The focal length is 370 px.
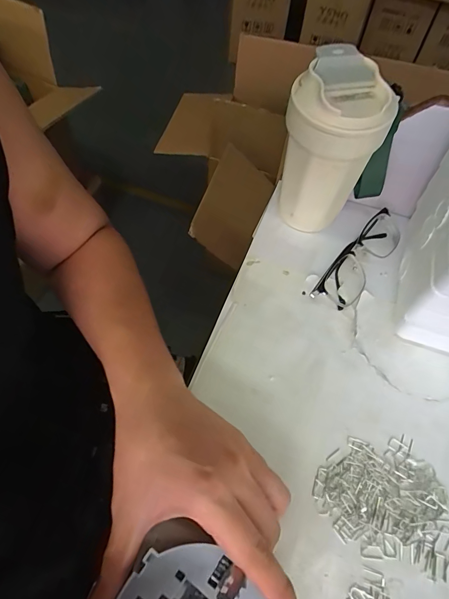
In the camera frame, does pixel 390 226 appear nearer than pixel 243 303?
No

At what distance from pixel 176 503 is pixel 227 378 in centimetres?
12.1

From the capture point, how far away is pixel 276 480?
0.257 meters

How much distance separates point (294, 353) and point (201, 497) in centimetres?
16.6

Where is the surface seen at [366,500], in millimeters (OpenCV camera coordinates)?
(108, 152, 281)

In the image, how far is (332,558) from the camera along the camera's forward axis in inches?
10.31

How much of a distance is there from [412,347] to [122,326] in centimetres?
26.6

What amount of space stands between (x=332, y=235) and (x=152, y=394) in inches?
10.85

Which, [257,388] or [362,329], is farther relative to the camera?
[362,329]

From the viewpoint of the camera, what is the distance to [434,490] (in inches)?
11.34

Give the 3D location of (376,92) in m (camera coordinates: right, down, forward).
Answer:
(0.127, -0.172, 0.311)

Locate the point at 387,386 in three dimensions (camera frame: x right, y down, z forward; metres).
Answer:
(0.146, 0.078, 0.333)

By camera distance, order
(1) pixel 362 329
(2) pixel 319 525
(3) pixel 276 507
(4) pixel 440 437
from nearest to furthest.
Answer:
(3) pixel 276 507 < (2) pixel 319 525 < (4) pixel 440 437 < (1) pixel 362 329

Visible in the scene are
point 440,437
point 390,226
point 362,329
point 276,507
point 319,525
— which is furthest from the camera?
point 390,226

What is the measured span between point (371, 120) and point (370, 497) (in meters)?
0.293

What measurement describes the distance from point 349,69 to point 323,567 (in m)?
0.391

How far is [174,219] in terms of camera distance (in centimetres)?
142.6

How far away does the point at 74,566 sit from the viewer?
38.2cm

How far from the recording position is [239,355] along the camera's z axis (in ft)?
1.110

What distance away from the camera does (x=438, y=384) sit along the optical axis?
0.335m

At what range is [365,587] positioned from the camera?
0.254m

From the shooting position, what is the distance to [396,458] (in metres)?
0.300
